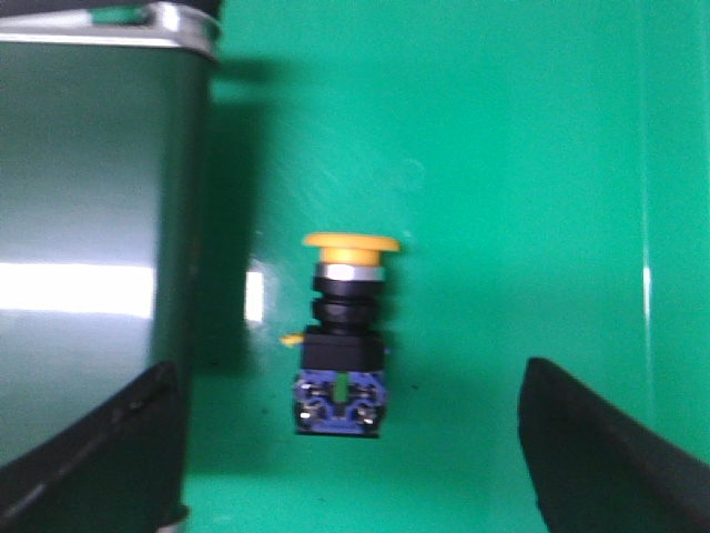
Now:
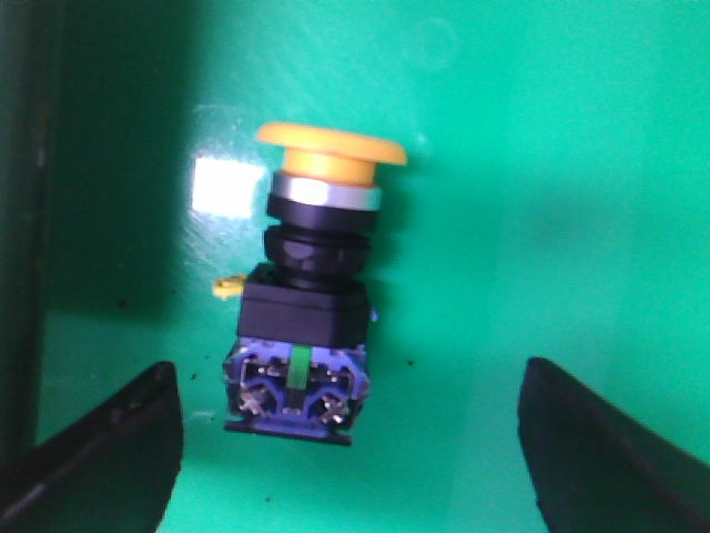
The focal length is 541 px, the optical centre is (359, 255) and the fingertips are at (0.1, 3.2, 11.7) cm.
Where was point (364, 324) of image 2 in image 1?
[381, 355]
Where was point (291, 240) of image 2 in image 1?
[331, 303]
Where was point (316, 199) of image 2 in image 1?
[345, 276]
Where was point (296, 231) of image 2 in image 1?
[334, 298]
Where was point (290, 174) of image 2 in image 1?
[326, 263]
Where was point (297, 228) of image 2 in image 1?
[334, 296]
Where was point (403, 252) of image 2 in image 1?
[402, 310]
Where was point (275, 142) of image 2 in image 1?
[316, 245]
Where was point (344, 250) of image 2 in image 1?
[365, 307]
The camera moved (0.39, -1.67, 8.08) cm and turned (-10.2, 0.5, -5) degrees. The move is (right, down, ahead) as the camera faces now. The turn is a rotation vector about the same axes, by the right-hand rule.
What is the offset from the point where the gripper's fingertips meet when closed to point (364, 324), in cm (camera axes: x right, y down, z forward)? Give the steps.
Same point in image 1: (381, 355)
Lens distortion: small
With the camera's turn undone = (381, 355) rotated by (10.2, -0.5, 5) degrees = (371, 259)
Shift in y = 259 - 324 = -65 px
Pixels from centre = 259 - 255 = 4 px
Depth = (focal length * move down - pixels from centre * move ahead) / shift = (541 * (-1.67) - 4 * 8.08) / (-65) = (-903.47 - 32.32) / (-65) = -935.79 / (-65) = 14.4 cm
Right of the camera = (x - centre x) * depth / focal length = (364 - 359) * 14.4 / 541 = 0.1 cm
Down from the camera = (y - centre y) * depth / focal length = (324 - 255) * 14.4 / 541 = 1.8 cm
From the fingertips = (right, down, depth) - fingertips = (0.1, 1.8, 14.4) - (0.1, 3.2, 11.7) = (0.0, -1.4, 2.7) cm
Between the fingers? no
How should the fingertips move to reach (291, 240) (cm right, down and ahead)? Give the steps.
Same point in image 1: (331, 303)
Lens distortion: small
With the camera's turn undone = (331, 303) rotated by (10.2, -0.5, 5) degrees = (326, 204)
Shift in y = 204 - 240 = -36 px
Pixels from centre = 204 - 255 = -51 px
Depth = (focal length * move down - pixels from centre * move ahead) / shift = (541 * (-1.67) - (-51) * 8.08) / (-36) = (-903.47 - (-412.08)) / (-36) = -491.39 / (-36) = 13.6 cm
Right of the camera = (x - centre x) * depth / focal length = (291 - 359) * 13.6 / 541 = -1.7 cm
Down from the camera = (y - centre y) * depth / focal length = (240 - 255) * 13.6 / 541 = -0.4 cm
From the fingertips = (right, down, depth) - fingertips = (-1.7, -0.4, 13.6) - (0.1, 3.2, 11.7) = (-1.8, -3.6, 1.9) cm
Between the fingers? no
